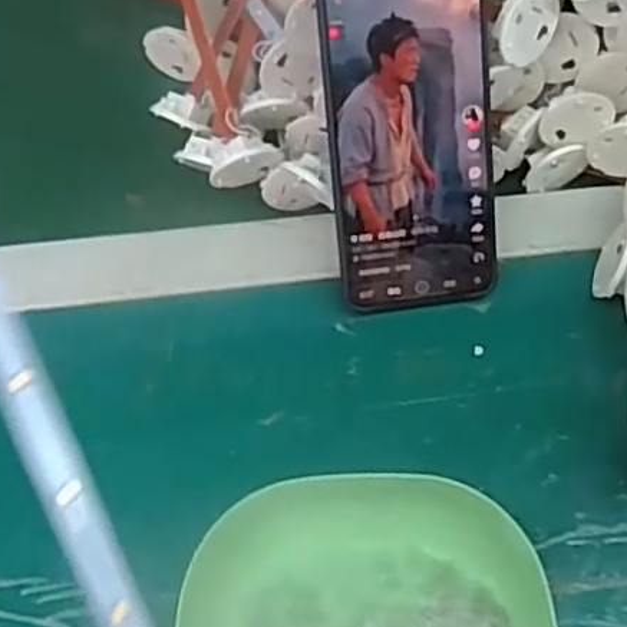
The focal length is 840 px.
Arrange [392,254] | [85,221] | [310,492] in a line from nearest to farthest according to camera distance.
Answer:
[310,492], [392,254], [85,221]

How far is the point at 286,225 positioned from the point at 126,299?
0.09m

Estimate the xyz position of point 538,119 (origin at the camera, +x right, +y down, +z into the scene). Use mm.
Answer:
(116, -100, 420)

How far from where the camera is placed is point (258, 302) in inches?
16.87

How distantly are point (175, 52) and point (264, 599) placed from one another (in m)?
0.30

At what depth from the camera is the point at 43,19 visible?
21.17 inches

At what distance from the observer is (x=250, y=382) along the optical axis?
1.327 feet

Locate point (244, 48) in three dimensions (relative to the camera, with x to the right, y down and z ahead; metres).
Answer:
(-0.037, -0.145, 0.448)

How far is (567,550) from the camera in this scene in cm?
37.0

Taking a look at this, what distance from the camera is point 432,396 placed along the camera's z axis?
396 millimetres

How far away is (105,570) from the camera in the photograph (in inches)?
9.10

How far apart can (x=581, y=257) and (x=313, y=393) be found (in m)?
0.16

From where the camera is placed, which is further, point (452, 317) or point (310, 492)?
point (452, 317)

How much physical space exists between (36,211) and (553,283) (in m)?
0.28

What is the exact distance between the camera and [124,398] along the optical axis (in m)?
0.39

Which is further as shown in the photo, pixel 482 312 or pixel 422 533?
pixel 482 312

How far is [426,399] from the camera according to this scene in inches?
15.59

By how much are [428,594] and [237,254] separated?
19.1cm

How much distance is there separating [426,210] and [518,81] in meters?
0.09

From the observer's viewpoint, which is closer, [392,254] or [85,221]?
[392,254]

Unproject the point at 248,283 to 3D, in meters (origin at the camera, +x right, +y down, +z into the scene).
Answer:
(-0.033, -0.016, 0.434)

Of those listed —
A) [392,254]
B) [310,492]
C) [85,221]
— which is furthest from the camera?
[85,221]

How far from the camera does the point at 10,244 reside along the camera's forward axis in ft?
1.40
